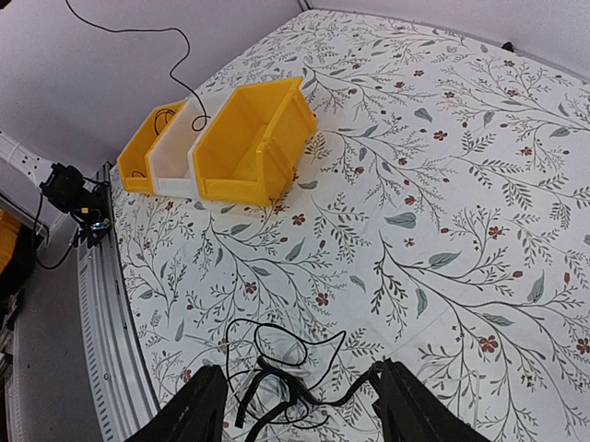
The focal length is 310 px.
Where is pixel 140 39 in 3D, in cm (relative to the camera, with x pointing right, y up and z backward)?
(-39.2, 45.4, -63.7)

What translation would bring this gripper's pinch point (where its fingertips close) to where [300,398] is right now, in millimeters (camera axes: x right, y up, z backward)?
(2, -112, -163)

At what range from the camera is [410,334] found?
0.819 ft

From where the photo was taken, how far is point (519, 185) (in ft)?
0.881

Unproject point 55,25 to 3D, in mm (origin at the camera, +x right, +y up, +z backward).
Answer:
(-573, 462, -495)

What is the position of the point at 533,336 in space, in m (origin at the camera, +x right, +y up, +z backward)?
(0.197, -0.098, -0.198)

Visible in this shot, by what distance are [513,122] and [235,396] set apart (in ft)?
1.448

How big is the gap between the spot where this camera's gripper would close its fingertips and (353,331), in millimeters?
193

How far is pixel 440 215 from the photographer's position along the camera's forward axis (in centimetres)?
29.5

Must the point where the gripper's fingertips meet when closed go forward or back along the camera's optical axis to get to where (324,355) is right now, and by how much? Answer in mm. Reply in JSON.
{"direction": "forward", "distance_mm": 179}

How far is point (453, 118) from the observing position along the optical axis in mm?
349

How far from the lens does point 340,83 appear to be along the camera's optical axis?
0.481 metres

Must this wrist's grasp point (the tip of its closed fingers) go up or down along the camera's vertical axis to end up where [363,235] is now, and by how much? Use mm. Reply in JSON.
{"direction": "up", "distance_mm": 35}

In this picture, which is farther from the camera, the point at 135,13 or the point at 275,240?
the point at 135,13

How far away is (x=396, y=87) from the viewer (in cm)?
42.1

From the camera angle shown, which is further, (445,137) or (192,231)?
(192,231)

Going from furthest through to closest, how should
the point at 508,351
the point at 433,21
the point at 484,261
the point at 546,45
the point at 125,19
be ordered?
the point at 125,19 > the point at 433,21 > the point at 546,45 > the point at 484,261 > the point at 508,351

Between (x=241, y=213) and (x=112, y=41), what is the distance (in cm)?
60.4

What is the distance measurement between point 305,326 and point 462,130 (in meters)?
0.288

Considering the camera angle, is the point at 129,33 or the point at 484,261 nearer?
the point at 484,261

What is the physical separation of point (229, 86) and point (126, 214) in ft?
1.169

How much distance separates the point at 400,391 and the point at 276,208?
33.1 centimetres

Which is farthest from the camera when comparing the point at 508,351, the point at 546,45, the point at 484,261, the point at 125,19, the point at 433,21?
the point at 125,19

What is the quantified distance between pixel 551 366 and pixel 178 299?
1.371 feet

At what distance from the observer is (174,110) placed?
1.785 feet

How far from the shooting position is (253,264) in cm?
36.3

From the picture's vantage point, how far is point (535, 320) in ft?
0.667
